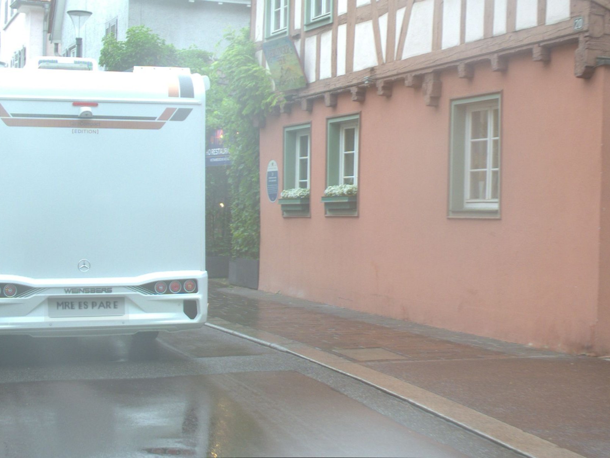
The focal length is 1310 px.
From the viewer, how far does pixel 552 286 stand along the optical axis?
1285 centimetres

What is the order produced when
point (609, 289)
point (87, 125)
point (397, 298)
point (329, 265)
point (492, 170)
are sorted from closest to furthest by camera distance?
point (87, 125) < point (609, 289) < point (492, 170) < point (397, 298) < point (329, 265)

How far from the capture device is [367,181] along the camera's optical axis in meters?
17.3

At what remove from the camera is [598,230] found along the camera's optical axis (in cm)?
1220

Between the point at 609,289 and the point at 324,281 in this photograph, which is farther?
the point at 324,281

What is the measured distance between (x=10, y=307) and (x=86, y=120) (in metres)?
1.69

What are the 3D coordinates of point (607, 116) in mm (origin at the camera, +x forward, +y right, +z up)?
(12100, 2803, 1030)

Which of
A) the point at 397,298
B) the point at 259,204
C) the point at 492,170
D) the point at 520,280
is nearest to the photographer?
the point at 520,280

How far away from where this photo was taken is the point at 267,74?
63.4 ft

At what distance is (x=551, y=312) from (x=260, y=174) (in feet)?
28.4

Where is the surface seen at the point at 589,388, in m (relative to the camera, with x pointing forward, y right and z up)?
(10.31, 2.24, -1.24)

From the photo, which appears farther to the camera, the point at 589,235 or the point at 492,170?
the point at 492,170

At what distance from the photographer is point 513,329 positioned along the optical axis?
532 inches

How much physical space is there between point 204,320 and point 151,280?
580 millimetres

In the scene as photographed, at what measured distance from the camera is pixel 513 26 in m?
13.3

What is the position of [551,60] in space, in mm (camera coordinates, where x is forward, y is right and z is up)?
(12718, 2399, 1626)

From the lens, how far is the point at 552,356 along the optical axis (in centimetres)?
1247

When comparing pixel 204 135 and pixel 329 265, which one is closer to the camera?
pixel 204 135

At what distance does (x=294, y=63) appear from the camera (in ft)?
60.2

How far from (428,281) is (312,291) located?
3614 mm

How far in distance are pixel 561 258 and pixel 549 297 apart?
437 millimetres

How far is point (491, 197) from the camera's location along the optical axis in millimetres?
14640

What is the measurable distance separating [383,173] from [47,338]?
6.44 m
